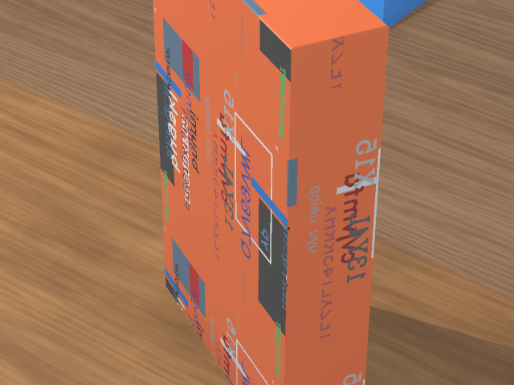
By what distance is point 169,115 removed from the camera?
874 millimetres

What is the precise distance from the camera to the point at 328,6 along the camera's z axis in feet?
2.327

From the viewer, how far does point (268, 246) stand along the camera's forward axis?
77.1cm

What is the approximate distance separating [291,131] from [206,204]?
6.37 inches

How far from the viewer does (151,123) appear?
7.851 feet

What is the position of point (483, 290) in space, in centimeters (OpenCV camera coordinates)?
(16.2, 7.0, 97.9)

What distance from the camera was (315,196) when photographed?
2.408 feet

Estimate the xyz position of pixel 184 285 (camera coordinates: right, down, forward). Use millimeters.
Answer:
(-50, 64, 939)

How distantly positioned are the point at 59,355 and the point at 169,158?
0.155 meters

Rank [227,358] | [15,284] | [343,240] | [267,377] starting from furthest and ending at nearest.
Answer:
[15,284]
[227,358]
[267,377]
[343,240]

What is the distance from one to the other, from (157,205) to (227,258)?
0.754 ft

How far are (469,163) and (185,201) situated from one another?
4.806ft

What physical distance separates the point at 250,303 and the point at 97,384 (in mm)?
139

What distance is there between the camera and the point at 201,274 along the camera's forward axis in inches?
35.36

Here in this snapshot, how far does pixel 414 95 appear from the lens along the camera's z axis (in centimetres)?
247.0

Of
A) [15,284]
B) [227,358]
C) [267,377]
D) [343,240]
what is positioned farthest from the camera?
[15,284]

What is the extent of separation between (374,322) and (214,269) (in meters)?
0.142

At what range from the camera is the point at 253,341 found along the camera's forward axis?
2.744 ft

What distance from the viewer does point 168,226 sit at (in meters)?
0.939

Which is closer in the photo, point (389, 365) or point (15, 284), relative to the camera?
point (389, 365)

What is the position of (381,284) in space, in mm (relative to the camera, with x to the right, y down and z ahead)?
(89, 66, 984)
